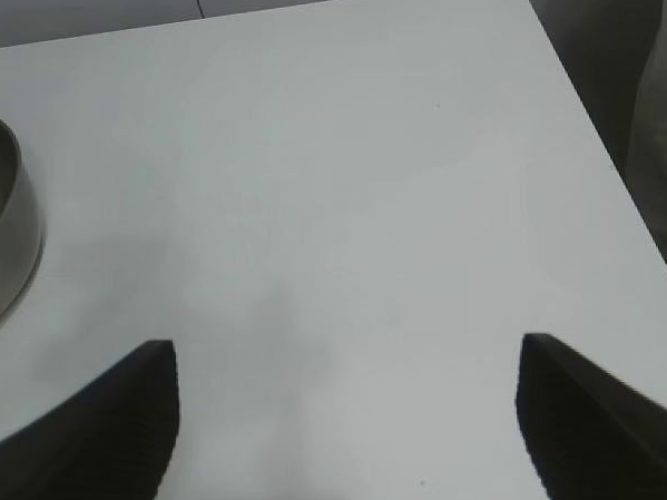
Prompt: Which lies at a shorter distance from the camera: point <568, 16> or point <464, 168>?
A: point <464, 168> B: point <568, 16>
Response: A

Prompt: Between point <442, 276> and point <645, 185>, which is further from where the shot was taken?
A: point <645, 185> B: point <442, 276>
Response: A

Prompt: What's the z-distance of point <335, 165> from the camera?
A: 78.5cm B: 43.6cm
Response: B

Prompt: Give me the depth of point <344, 265>.
A: 53.7cm B: 109.0cm C: 37.7cm D: 76.5cm
Response: C

Prompt: Report the point-to-point distance between point <344, 265> and point <568, 16>.
A: 73.5cm B: 44.3cm
Response: B

Prompt: Between point <645, 185> and point <335, 165>, what's the distance?
A: 29.8cm B: 42.7cm
Response: A

